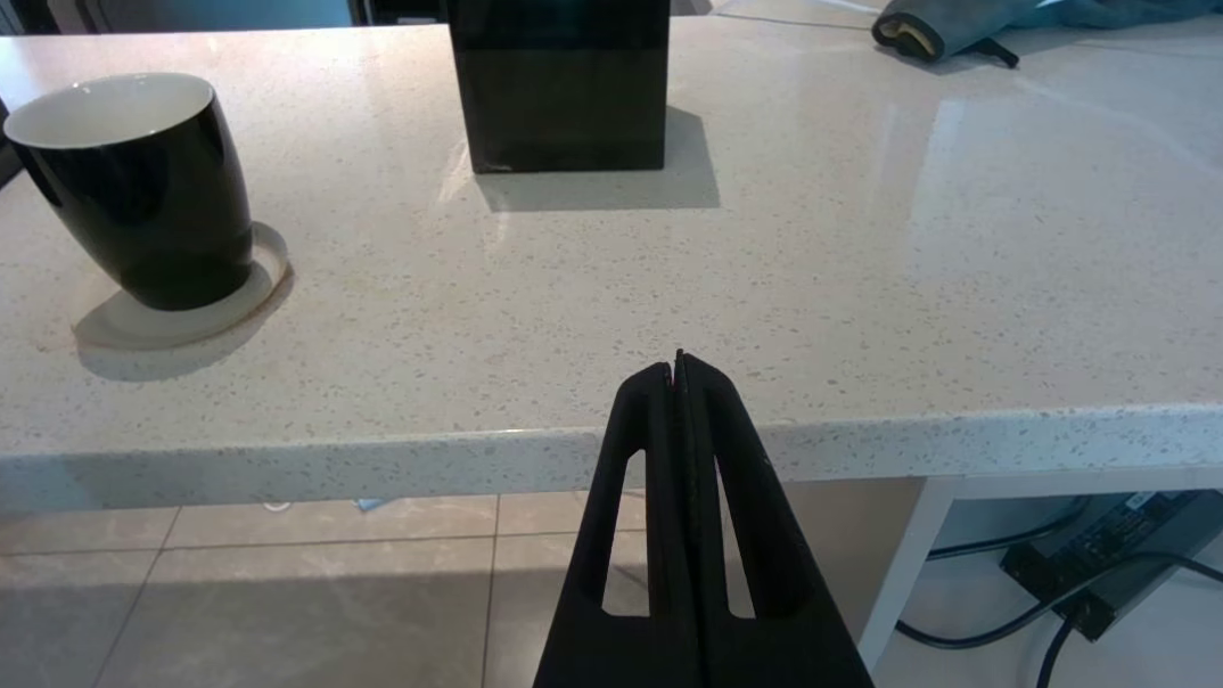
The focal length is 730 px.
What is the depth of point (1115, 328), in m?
0.346
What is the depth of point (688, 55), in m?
0.609
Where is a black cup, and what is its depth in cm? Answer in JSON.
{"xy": [138, 182], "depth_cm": 32.2}
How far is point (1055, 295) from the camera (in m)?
0.365
